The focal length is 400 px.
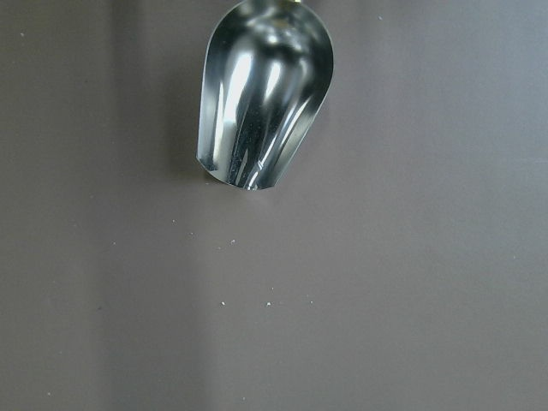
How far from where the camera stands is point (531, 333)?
35.2 centimetres

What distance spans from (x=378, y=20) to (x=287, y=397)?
334 mm

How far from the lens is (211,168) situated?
1.033 ft

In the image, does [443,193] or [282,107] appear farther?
[443,193]

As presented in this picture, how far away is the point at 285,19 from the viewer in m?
0.292

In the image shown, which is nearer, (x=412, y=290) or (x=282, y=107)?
(x=282, y=107)

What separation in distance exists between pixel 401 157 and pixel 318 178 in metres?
0.073

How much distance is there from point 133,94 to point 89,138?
0.052 meters

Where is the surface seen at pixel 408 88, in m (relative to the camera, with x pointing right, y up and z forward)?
(0.113, 0.098, 0.337)

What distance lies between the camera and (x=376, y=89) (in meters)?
0.336

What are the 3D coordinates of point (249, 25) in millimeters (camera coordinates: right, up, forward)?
(-19, 132, 293)

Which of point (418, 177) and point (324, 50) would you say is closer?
point (324, 50)

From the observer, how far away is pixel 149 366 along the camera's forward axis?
1.125 ft

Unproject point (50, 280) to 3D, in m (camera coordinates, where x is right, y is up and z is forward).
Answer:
(-0.192, -0.065, 0.337)

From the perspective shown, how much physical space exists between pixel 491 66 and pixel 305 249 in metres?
0.223

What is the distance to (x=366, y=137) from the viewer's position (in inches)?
13.30

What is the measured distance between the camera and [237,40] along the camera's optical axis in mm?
294

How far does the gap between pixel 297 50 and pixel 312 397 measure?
292mm

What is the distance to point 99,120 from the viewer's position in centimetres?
33.1

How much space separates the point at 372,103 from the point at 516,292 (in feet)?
0.691

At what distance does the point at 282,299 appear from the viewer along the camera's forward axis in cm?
34.4
